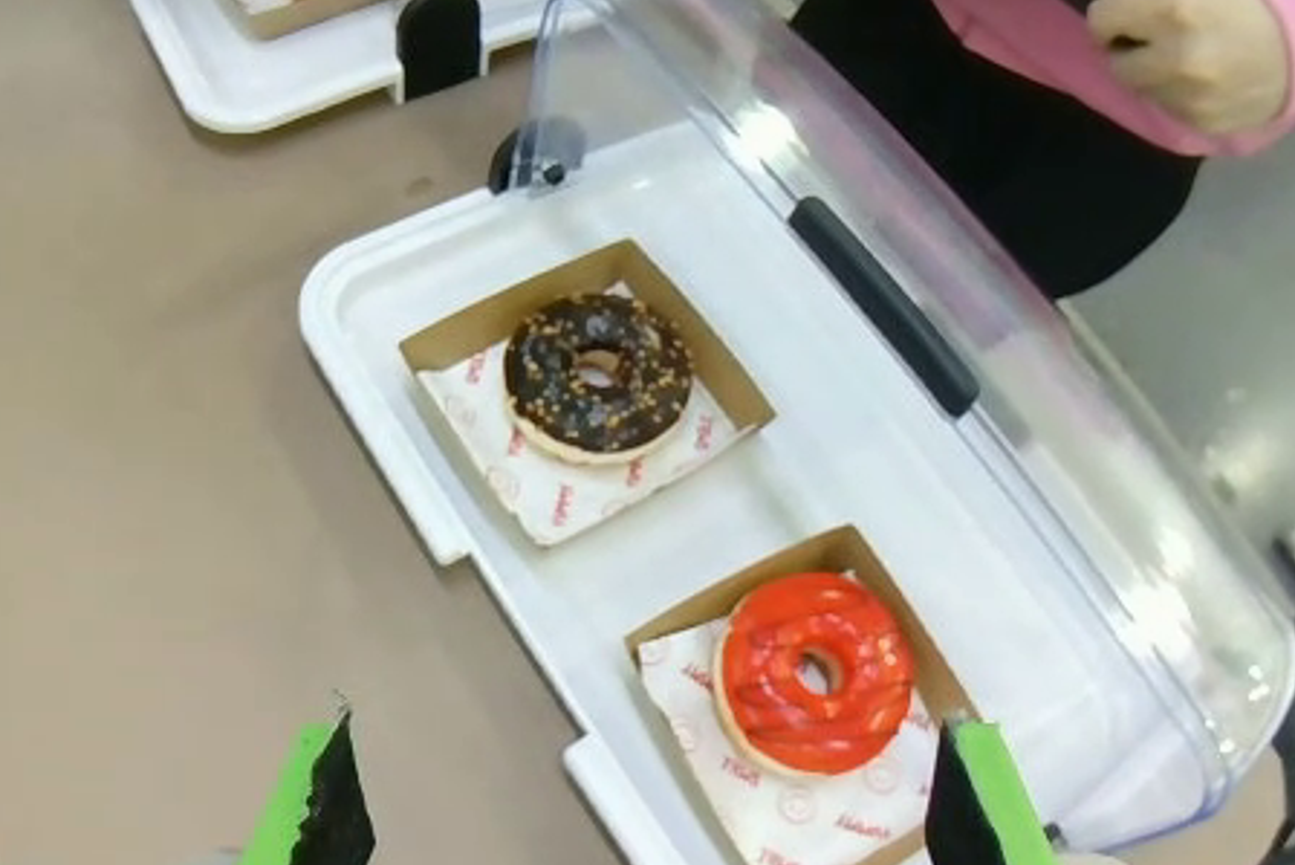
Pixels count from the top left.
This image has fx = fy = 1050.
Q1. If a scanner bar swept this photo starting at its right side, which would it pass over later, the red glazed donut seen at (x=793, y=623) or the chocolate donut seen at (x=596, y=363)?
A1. the chocolate donut

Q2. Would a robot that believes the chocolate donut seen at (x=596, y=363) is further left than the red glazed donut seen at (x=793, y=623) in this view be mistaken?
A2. no

